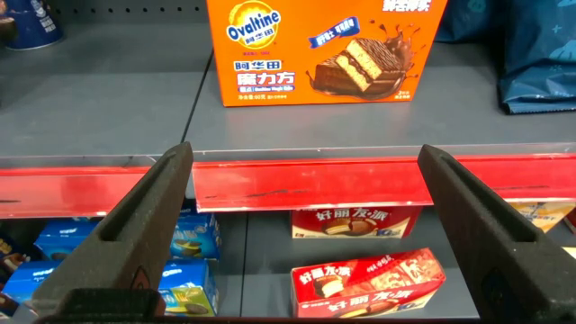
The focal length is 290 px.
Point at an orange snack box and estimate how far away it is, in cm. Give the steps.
Pixel: (325, 49)
Opposite edges: (214, 53), (428, 53)
Size in pixels = 428 - 214 = 214 px
Physical size ≈ 18.5 cm
Distance from the camera = focal length * physical size / size in pixels = 290 * 18.5 / 214 = 25.1 cm
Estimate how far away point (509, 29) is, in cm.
30.2
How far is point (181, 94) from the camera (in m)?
0.30
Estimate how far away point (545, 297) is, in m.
0.06
